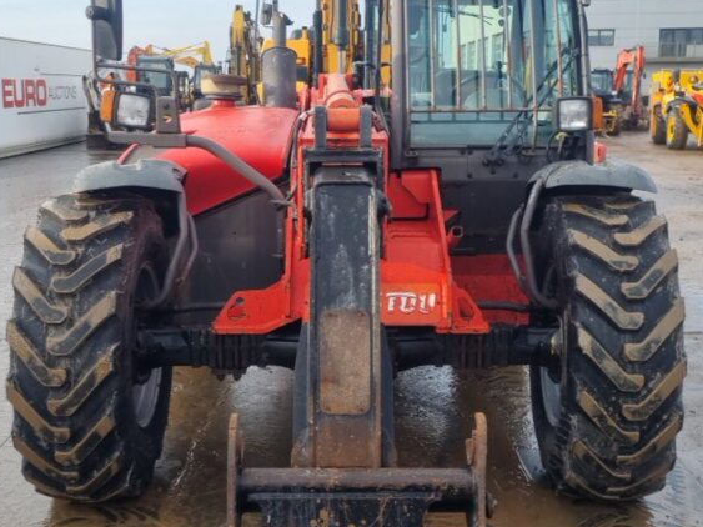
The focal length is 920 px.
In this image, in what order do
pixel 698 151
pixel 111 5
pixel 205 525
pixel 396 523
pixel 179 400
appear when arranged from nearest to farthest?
1. pixel 396 523
2. pixel 111 5
3. pixel 205 525
4. pixel 179 400
5. pixel 698 151

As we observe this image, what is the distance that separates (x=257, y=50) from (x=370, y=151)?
15174 millimetres

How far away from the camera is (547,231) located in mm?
4093

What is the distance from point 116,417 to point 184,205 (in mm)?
1057

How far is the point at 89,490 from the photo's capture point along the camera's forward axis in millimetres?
3803

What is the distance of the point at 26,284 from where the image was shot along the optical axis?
3.73 m

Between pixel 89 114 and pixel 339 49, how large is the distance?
2306 cm

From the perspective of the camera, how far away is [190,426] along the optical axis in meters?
5.17

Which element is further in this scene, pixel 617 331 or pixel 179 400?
pixel 179 400

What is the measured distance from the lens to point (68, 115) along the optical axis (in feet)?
86.1

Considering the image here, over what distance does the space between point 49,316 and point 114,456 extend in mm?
642

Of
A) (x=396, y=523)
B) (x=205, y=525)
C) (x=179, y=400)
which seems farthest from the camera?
(x=179, y=400)

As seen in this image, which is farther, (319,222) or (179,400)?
(179,400)

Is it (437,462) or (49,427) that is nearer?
(49,427)

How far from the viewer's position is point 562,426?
3.86 metres

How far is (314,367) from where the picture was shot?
299cm

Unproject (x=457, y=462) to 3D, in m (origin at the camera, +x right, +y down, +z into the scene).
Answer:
(0.55, 1.02, 4.71)

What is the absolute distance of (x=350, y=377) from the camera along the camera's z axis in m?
2.97

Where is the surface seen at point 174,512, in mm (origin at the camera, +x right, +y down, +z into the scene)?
(-799, 1123, 4117)

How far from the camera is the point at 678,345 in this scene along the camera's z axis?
369 cm

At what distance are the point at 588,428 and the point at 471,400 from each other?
74.3 inches

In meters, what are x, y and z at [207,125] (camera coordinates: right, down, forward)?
(-0.89, -0.85, 5.67)

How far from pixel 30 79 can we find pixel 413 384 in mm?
20609
